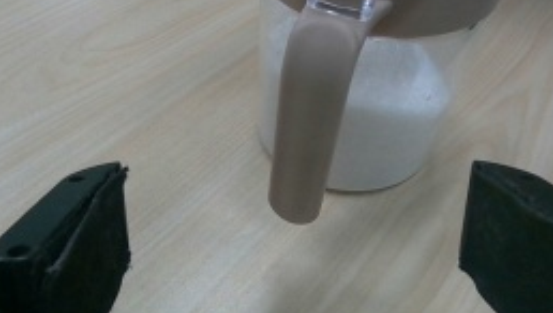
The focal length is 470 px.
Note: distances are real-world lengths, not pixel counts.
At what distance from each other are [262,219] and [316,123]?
6.9cm

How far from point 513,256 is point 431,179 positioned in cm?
12.3

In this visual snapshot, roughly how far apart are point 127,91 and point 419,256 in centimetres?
15.5

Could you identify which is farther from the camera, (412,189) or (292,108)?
(412,189)

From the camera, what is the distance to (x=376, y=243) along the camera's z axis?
17.8 centimetres

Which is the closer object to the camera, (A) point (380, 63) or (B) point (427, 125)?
(A) point (380, 63)

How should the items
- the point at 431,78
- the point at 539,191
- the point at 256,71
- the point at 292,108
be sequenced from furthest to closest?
the point at 256,71 → the point at 431,78 → the point at 292,108 → the point at 539,191

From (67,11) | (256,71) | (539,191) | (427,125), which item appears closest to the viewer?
(539,191)

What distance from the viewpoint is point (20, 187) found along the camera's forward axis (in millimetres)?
185

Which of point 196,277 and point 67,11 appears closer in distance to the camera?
point 196,277

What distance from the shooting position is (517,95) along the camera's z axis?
242mm

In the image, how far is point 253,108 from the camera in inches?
8.88

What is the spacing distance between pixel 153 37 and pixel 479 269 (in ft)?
0.723

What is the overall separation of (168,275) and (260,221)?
0.040 m

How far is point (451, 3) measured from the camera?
12.9cm

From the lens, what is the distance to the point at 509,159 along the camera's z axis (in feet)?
0.693

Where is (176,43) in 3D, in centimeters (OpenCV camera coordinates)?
(-5.6, -6.3, 25.8)

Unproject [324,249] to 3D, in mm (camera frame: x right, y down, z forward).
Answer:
(18, 35, 175)

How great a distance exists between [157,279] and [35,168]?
77 mm

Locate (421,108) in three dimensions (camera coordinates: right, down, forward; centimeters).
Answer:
(5.1, -1.7, 16.6)

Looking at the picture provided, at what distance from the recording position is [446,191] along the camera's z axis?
19.7cm

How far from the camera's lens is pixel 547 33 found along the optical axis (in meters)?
0.283

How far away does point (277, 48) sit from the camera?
161 millimetres
